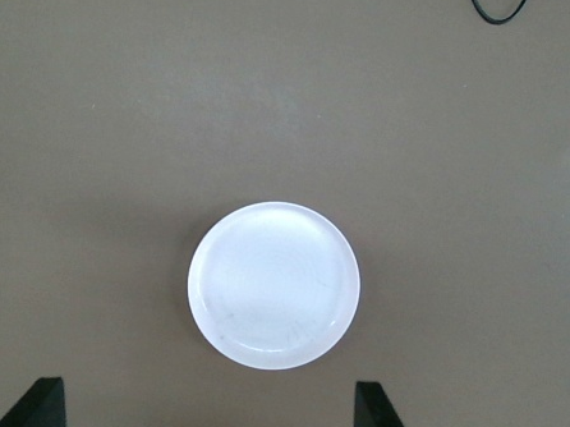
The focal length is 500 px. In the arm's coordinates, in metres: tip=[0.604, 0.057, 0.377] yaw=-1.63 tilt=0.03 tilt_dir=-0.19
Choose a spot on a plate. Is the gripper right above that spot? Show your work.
Plate: at (274, 278)
Going straight down, the gripper lands at: (232, 238)
Gap right in the image ≈ 0.044 m
Gap up in the image ≈ -0.044 m
Image right, in the arm's axes = (cos(yaw), sin(yaw)) = (cos(-1.63), sin(-1.63)) = (-0.059, -0.998)
Image up, in the arm's axes = (-sin(yaw), cos(yaw)) = (0.998, -0.059)
Move = gap right * image right + gap up * image up = 0.044 * (-0.059, -0.998) + (-0.044) * (0.998, -0.059) = (-0.047, -0.041) m
Target = tip + move = (0.604, 0.057) + (-0.047, -0.041) = (0.557, 0.016) m
Length of the move = sqrt((-0.047)^2 + (-0.041)^2) = 0.062 m
Lined up (within 0.02 m)? 0.062 >= 0.02, so no
